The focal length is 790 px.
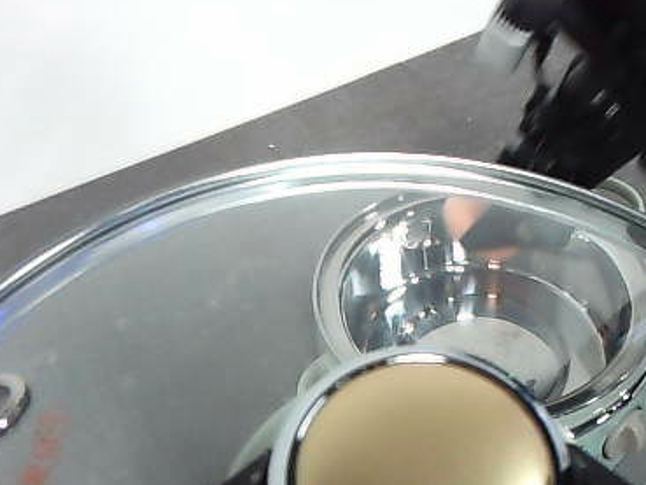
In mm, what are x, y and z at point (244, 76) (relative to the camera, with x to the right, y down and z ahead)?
(-83, -179, 899)

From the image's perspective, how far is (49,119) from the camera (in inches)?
32.45

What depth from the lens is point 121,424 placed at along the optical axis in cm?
19.3

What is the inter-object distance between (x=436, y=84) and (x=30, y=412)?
31.77 inches

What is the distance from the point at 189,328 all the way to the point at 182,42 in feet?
2.241

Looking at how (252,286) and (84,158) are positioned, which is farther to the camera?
(84,158)

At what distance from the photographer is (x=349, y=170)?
0.704 feet

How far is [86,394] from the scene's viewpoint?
19.3cm

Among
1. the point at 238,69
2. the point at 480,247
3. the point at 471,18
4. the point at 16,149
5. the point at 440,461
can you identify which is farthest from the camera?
the point at 471,18

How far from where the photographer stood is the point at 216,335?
0.204 m

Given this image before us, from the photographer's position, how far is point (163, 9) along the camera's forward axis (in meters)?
0.812

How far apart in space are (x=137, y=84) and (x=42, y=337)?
27.01 inches

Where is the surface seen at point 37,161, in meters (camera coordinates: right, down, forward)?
(-0.280, -0.078, 0.846)

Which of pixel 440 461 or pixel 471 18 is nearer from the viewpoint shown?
pixel 440 461

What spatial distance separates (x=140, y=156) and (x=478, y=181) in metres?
0.732

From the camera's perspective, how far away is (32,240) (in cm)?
83.3

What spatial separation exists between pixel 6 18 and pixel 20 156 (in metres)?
0.139

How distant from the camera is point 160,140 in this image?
2.944ft

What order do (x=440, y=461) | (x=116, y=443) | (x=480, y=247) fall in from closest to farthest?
1. (x=440, y=461)
2. (x=116, y=443)
3. (x=480, y=247)

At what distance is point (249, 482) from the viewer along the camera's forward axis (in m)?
0.114

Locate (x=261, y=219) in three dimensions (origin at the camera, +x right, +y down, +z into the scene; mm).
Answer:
(-16, -6, 211)

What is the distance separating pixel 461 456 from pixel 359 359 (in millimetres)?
22

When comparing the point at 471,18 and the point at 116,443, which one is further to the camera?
the point at 471,18
